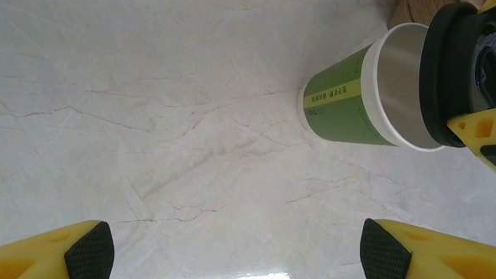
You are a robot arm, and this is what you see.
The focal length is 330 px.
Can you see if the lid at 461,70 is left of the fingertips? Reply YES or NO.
NO
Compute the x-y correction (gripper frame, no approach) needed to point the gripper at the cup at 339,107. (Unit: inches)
3.1in right; 1.3in down
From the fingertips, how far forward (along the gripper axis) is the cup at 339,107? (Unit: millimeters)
Roughly 157mm
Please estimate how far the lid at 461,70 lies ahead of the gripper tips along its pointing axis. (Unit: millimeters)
Roughly 97mm
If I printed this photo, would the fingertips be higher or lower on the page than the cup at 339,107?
Lower
